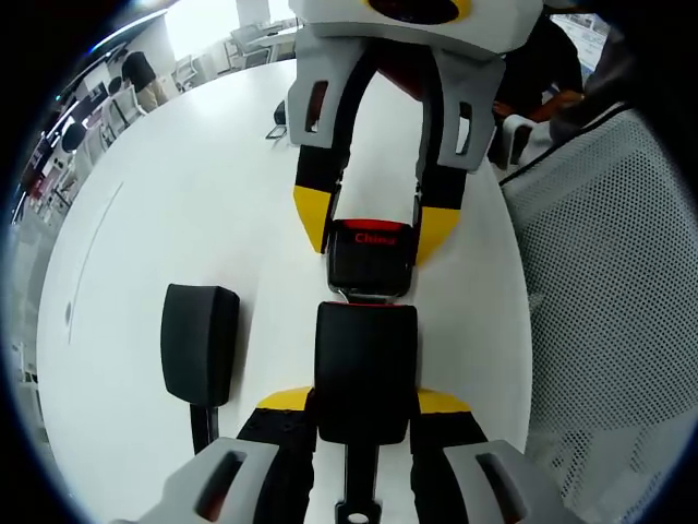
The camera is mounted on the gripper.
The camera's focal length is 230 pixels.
Query: Can you tell me which is farther away, the point at (x=266, y=306) or the point at (x=187, y=299)?
1: the point at (x=266, y=306) 2: the point at (x=187, y=299)
Result: 1: the point at (x=266, y=306)
Query: Which one is more distant from the lens: the point at (x=190, y=253) or the point at (x=376, y=466)?
1: the point at (x=190, y=253) 2: the point at (x=376, y=466)
Result: 1: the point at (x=190, y=253)
Query: How far is the point at (x=412, y=299) from the point at (x=377, y=258)?
1: 3.9 centimetres 2: 7.0 centimetres 3: 2.2 centimetres 4: 12.6 centimetres
Result: 1: 3.9 centimetres
Query: Q: distance between the point at (x=376, y=466) and the point at (x=187, y=299)?
1: 6.6 centimetres 2: 14.2 centimetres 3: 30.8 centimetres
Result: 2: 14.2 centimetres
Query: For this image, determine the depth of the point at (x=377, y=258).
1: 45.9 centimetres 2: 12.6 centimetres 3: 19.4 centimetres 4: 29.8 centimetres
Result: 2: 12.6 centimetres
